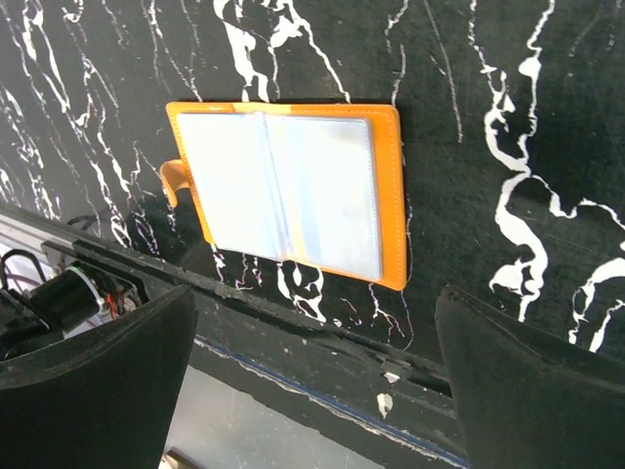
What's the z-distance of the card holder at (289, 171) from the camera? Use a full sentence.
Relative to the camera, the card holder sits at a depth of 23.6 centimeters.
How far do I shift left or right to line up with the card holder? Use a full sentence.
To be in line with the card holder, the fingertips should slide 1.4 centimeters left.
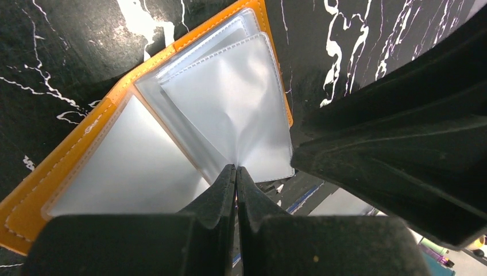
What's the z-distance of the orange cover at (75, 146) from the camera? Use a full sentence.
Relative to the camera, the orange cover sits at a depth of 10.5 centimeters.
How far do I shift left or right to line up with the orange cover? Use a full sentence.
To be in line with the orange cover, the fingertips should slide 6.8 centimeters left.
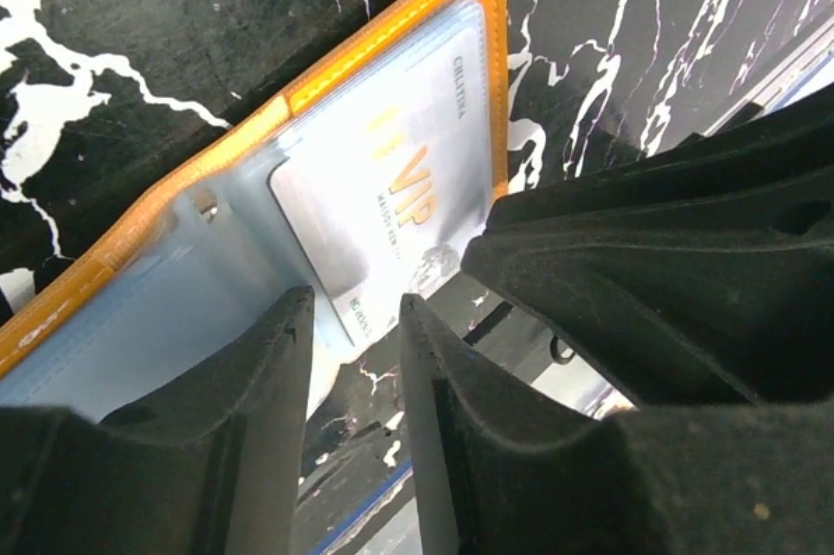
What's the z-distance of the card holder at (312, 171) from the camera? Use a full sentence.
Relative to the camera, the card holder sits at a depth of 12.0 centimeters.
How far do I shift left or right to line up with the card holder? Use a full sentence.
To be in line with the card holder, the fingertips should slide 0.7 centimeters left.
